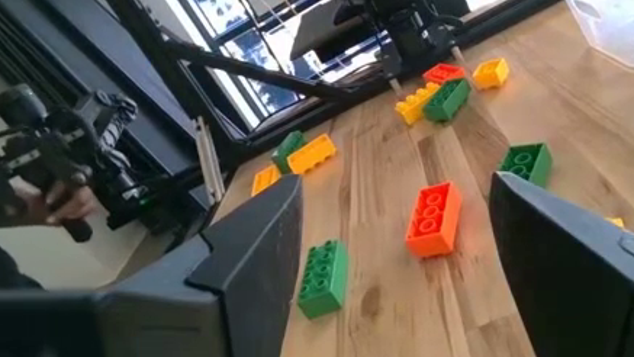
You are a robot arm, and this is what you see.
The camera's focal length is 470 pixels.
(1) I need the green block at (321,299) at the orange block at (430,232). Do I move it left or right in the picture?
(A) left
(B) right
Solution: (B) right
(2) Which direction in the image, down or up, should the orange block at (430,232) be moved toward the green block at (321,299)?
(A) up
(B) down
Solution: (B) down
